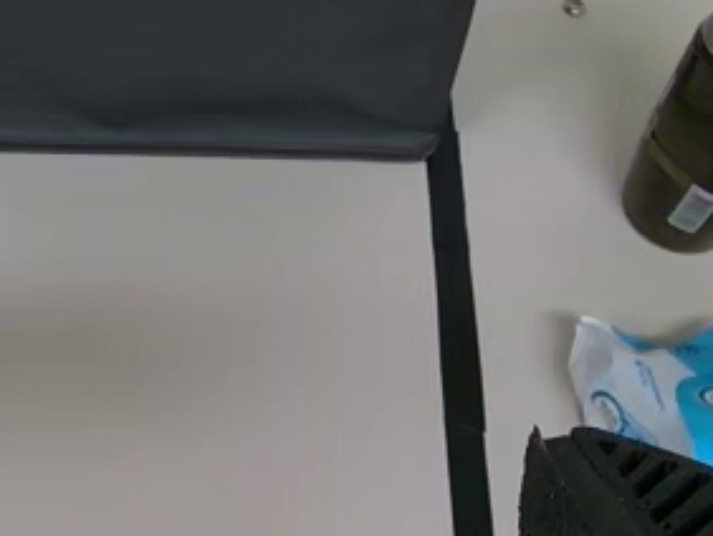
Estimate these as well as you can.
1. How far off is the spot at (299, 527) from whoever took this picture? Answer in a sentence.
The image puts the spot at (299, 527) at a depth of 44 cm.
2. How far from the camera would you say the spot at (117, 79) is? Answer in a sentence.
From the lens, the spot at (117, 79) is about 50 cm away.
3. Could you work out the distance between the spot at (117, 79) and the spot at (238, 342)? Answer in a sentence.
Measured point to point, the spot at (117, 79) and the spot at (238, 342) are 14 cm apart.
4. From the camera, how far is the spot at (193, 21)? Answer in a sentence.
Looking through the camera, the spot at (193, 21) is about 47 cm away.
5. What's the depth to the spot at (438, 299)? Answer in a sentence.
The spot at (438, 299) lies at roughly 51 cm from the camera.
